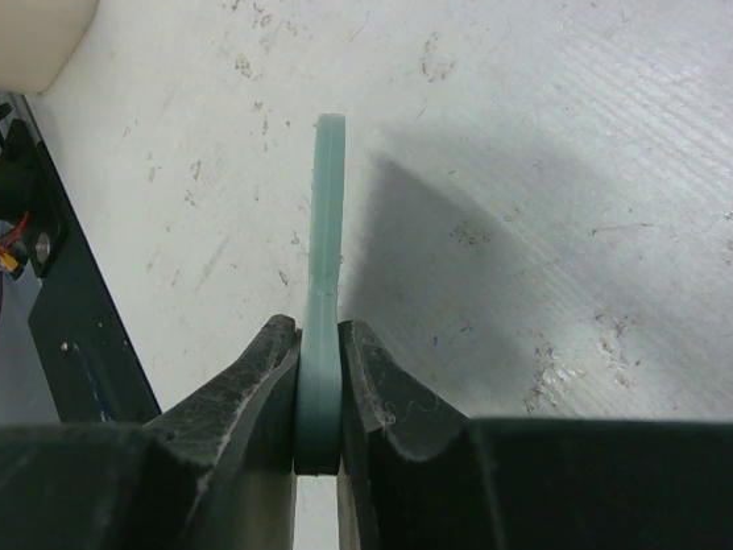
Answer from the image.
Depth-wise, the surface at (133, 380) exceeds the surface at (220, 244) by 0.060 meters.
Of the pair the surface at (150, 372) and the surface at (342, 48), the one farther out is the surface at (150, 372).
The Euclidean distance from the surface at (669, 321) to the surface at (150, 372) measures 0.347 meters.
The actual distance between the surface at (591, 297) and the surface at (342, 48) is close to 0.191 meters.
